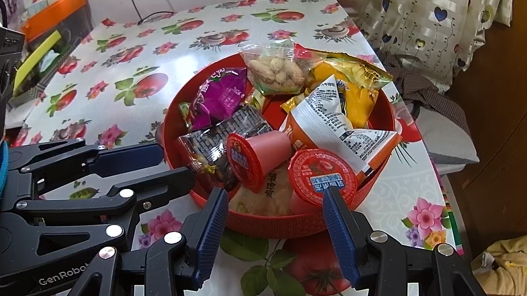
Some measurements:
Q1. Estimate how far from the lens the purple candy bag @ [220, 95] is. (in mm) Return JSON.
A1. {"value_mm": 178}

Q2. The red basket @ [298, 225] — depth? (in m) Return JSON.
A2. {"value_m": 0.135}

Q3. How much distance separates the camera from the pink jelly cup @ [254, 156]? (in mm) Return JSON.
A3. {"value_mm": 143}

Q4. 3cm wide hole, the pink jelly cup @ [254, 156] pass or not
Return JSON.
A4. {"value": false}

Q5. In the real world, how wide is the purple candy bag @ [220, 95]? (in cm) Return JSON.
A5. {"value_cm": 3.3}

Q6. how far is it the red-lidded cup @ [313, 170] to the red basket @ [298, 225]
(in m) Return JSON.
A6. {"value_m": 0.035}

